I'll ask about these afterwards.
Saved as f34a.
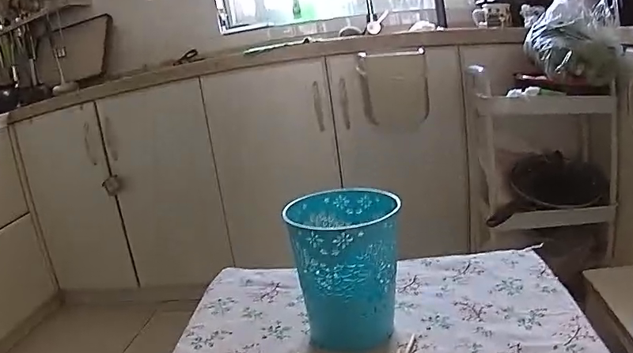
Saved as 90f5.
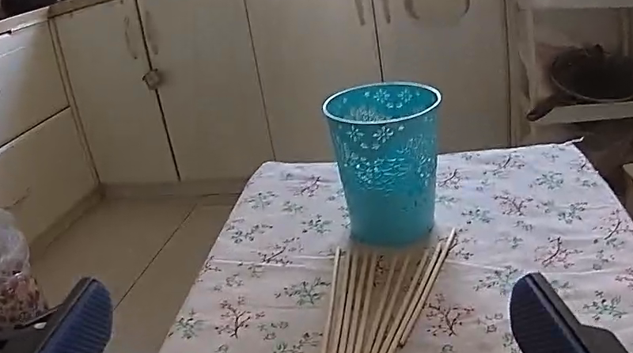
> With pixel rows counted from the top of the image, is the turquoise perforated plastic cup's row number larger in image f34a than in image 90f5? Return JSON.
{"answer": "yes"}
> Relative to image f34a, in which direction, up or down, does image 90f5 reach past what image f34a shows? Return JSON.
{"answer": "down"}
